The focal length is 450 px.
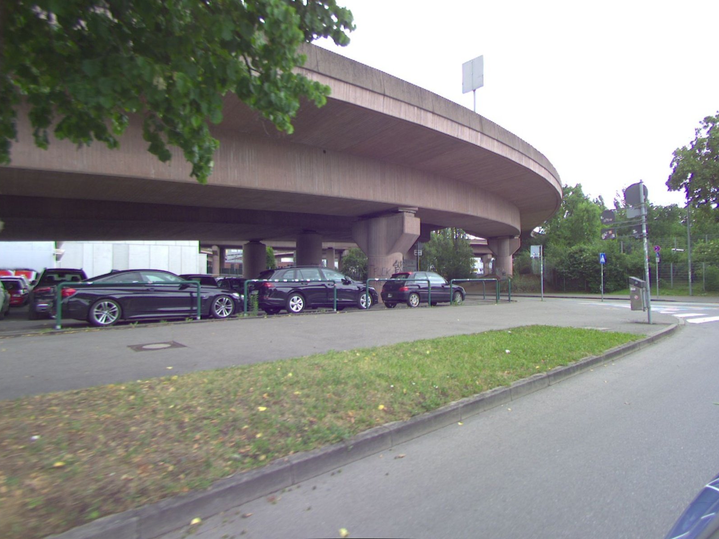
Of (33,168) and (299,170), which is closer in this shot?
(33,168)

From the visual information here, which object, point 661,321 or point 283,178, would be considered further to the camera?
point 283,178

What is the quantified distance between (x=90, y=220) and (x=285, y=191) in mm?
12549

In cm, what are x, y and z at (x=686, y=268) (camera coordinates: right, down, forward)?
(2726, -6, 3701)

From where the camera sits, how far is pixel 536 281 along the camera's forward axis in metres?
48.6

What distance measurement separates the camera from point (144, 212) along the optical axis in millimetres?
24672

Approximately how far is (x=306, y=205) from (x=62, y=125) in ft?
55.8

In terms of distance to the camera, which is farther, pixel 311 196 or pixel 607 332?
pixel 311 196

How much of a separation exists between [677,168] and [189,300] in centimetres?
3209

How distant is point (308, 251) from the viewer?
33.4m

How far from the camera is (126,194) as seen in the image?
16597 millimetres

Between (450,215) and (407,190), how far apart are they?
7.81 m

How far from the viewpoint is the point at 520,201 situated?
134ft

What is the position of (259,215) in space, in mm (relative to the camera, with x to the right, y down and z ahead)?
(-6673, -3476, 29727)

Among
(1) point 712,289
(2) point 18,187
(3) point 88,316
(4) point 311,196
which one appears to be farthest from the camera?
(1) point 712,289

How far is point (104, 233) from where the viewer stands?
29.0 m

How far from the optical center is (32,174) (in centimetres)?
1316

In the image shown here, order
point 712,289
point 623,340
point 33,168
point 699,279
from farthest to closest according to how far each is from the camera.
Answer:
point 699,279
point 712,289
point 33,168
point 623,340

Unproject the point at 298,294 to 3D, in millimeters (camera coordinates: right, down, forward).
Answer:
(-1858, 722, 13605)

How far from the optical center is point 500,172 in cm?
2769

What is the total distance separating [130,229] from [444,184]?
19.6m

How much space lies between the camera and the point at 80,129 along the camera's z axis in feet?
15.3

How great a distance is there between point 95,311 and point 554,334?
10167 mm
